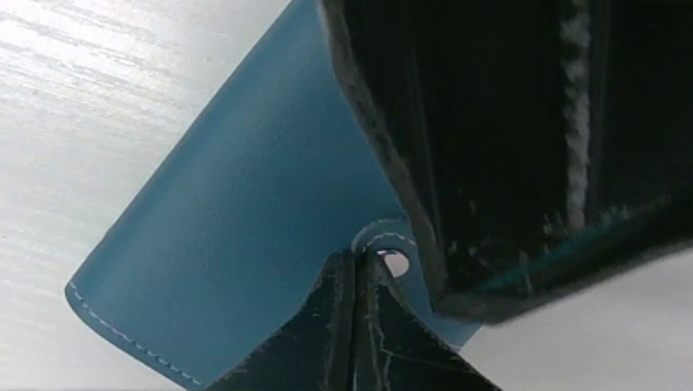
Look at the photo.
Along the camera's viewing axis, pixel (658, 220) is 9.1 cm out.
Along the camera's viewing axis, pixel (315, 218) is 15.5 cm out.
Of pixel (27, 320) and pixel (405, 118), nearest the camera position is pixel (405, 118).
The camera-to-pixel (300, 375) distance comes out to 8.4 cm.
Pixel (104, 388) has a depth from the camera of 18.1 cm.
